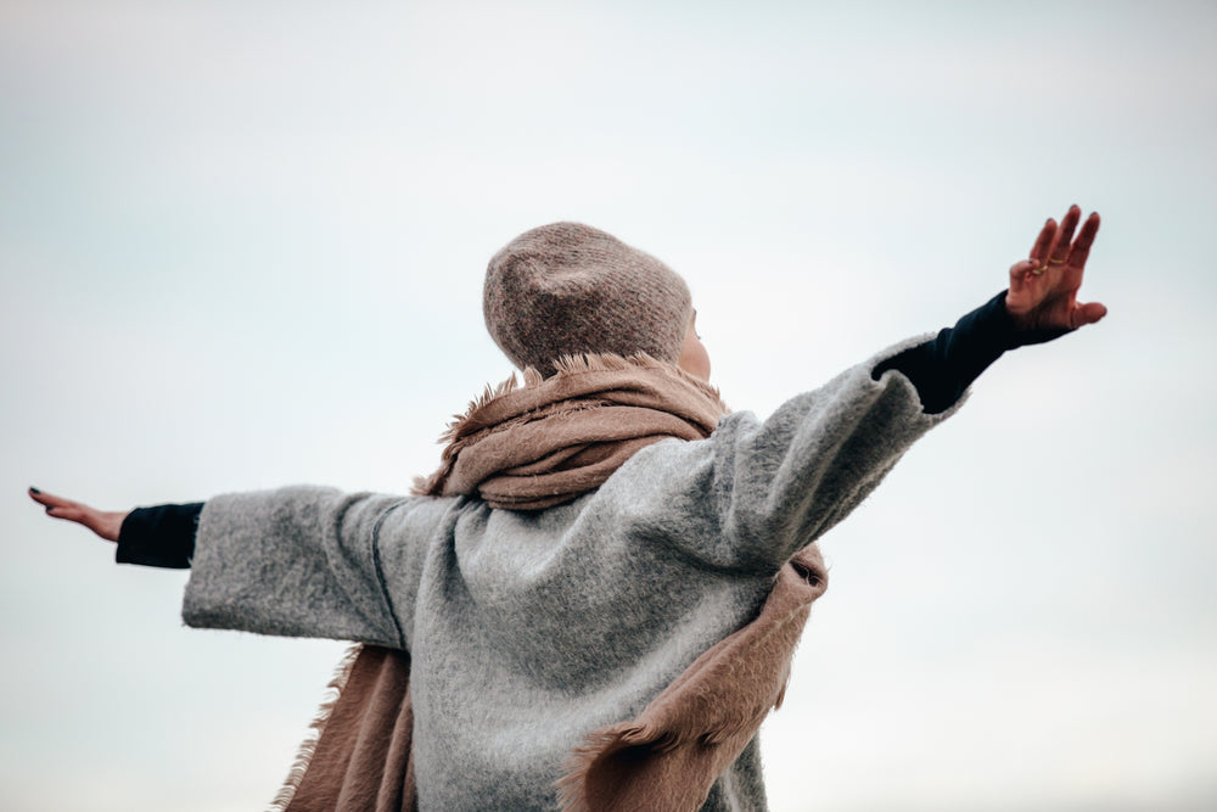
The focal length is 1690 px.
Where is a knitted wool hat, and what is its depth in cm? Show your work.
Location: (582, 298)
Edges: (484, 289), (691, 311)
Apparent span = sqrt((691 - 484)**2 + (311 - 289)**2) = 208 px
Real span ~ 22.0 cm
Distance = focal length * real span / apparent span = 1690 * 22.0 / 208 = 178.8 cm
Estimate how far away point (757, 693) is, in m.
1.494
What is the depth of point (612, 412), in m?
1.655
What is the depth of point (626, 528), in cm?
154.1
